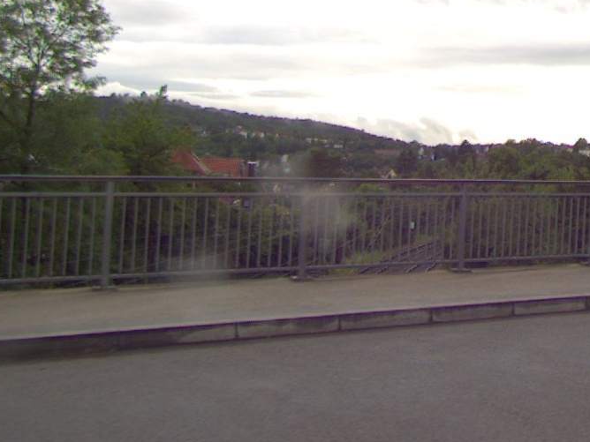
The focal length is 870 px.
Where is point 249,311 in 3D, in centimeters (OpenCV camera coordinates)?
(-38, 82, 850)

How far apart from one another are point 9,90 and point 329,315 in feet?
89.9

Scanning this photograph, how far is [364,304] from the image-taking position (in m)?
8.77

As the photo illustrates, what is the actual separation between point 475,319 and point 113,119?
39.7 metres

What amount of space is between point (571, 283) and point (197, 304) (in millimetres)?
4453

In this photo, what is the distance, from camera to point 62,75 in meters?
35.3

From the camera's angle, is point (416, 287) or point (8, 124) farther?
point (8, 124)

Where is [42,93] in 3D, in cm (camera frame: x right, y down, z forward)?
(-926, -472, 3488)

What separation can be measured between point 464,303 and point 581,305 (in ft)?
5.10

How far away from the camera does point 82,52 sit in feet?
116

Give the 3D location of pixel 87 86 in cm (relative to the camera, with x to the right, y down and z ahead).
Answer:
(-880, -569, 4003)

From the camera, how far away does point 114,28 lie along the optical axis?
3705cm

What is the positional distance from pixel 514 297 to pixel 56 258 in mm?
32421

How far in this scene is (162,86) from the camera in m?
48.5

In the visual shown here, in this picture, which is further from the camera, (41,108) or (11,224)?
(11,224)

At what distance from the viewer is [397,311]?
345 inches

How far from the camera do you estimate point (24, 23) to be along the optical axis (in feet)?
108

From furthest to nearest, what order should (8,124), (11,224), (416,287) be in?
(11,224)
(8,124)
(416,287)

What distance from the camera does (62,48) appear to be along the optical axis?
111ft

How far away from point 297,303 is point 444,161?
156 ft

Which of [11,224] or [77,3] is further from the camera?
[11,224]

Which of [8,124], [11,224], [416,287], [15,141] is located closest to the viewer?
[416,287]

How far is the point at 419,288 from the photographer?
9.86m
